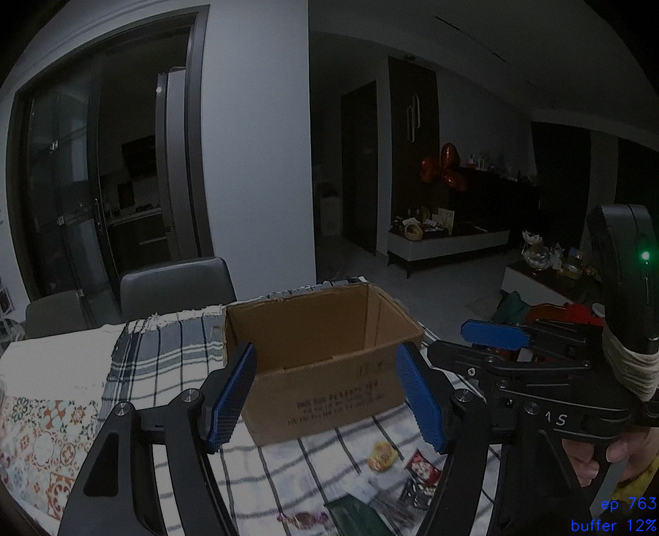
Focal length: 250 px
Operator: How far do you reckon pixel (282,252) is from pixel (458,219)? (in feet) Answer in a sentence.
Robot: Pixel (282,252) and pixel (458,219) are 7.4 feet apart.
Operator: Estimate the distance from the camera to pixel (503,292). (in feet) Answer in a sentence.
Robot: The camera's distance to pixel (503,292) comes out to 5.6 feet.
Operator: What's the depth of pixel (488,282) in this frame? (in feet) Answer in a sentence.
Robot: The camera is separated from pixel (488,282) by 7.5 feet.
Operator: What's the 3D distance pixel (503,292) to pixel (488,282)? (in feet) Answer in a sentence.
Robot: The distance of pixel (503,292) from pixel (488,282) is about 2.0 feet.
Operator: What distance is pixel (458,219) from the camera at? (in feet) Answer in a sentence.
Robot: Along the camera's viewing axis, pixel (458,219) is 8.7 feet out.
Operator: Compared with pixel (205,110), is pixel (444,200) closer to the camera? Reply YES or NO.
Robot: NO.
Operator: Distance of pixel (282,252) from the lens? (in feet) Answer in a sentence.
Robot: The distance between the lens and pixel (282,252) is 4.8 feet.
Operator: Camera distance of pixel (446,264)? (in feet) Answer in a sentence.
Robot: Measured from the camera, pixel (446,264) is 9.0 feet away.
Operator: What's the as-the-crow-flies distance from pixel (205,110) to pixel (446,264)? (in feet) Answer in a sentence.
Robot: From pixel (205,110) to pixel (446,264) it is 9.1 feet.
